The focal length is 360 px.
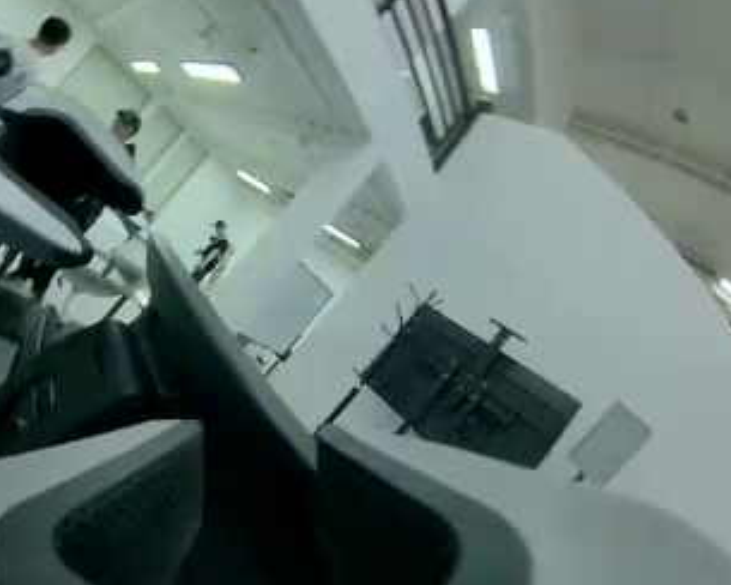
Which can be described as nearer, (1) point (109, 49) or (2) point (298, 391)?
(2) point (298, 391)

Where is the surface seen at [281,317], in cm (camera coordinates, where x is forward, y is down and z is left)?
(352.5, 26.0, 81.2)

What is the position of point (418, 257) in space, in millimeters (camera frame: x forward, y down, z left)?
(2949, -271, -423)

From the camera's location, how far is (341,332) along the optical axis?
291.8 cm

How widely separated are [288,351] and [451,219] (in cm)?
214.6

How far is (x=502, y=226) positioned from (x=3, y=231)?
2.98 meters

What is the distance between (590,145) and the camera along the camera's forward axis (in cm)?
541.7

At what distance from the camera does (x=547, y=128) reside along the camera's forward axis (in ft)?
16.06

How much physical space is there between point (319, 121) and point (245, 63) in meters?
0.91

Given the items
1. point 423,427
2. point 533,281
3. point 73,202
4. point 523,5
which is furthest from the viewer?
point 523,5

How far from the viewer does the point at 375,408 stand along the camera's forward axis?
2400 millimetres

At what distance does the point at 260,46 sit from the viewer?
247.2 cm

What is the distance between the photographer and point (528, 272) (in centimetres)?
259.7

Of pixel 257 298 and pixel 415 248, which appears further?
pixel 415 248

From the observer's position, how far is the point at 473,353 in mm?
2244

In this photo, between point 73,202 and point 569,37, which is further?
point 569,37

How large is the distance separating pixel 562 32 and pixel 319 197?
4.20 metres

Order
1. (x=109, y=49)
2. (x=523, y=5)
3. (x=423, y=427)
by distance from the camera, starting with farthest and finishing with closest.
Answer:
(x=109, y=49), (x=523, y=5), (x=423, y=427)

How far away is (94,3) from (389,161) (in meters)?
4.64

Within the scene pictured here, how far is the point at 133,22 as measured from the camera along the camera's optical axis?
3049mm

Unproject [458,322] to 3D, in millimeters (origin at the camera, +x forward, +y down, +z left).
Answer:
(2628, 212, -655)

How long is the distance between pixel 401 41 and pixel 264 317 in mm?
2647

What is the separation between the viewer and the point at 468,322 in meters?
2.60
